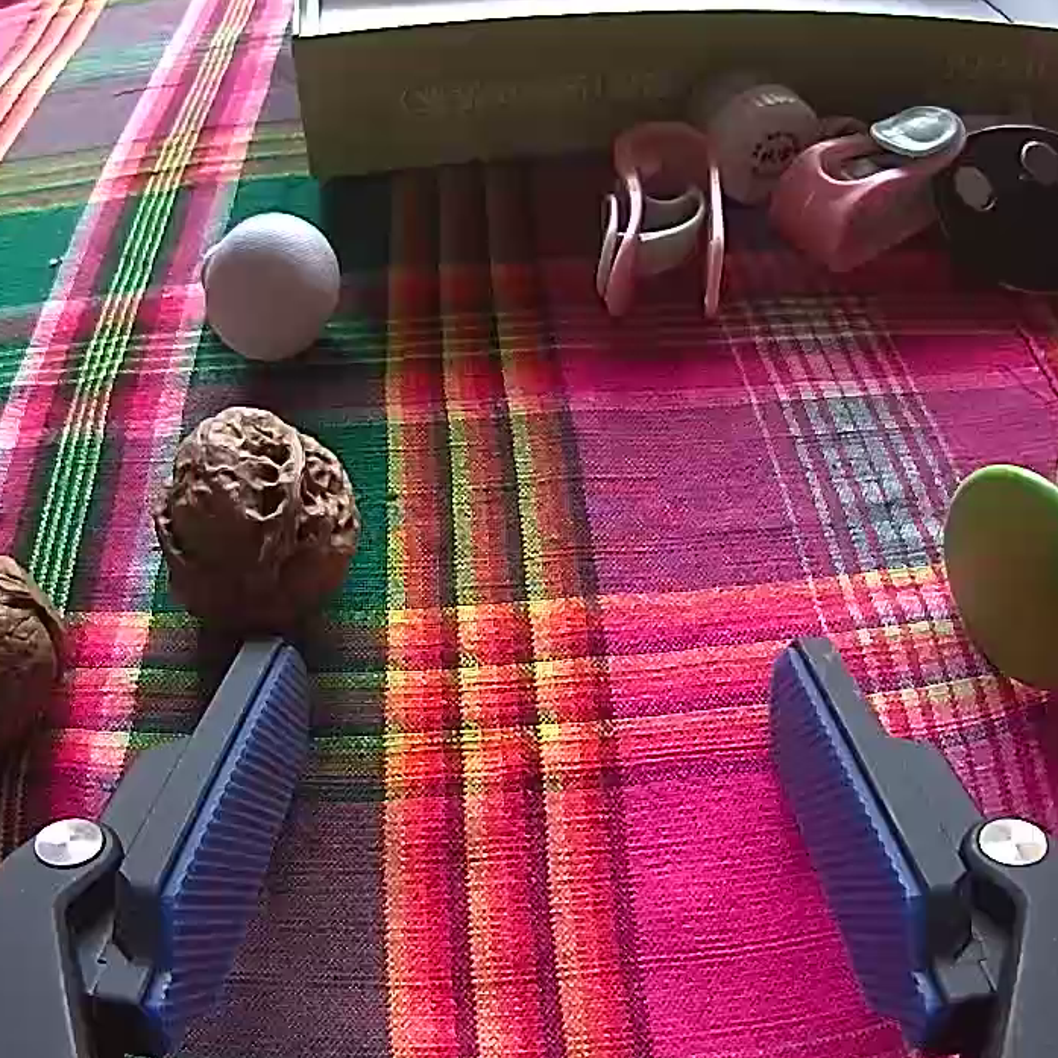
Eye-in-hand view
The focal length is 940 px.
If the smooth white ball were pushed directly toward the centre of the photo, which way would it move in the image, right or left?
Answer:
right
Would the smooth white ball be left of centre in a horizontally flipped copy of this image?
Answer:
no
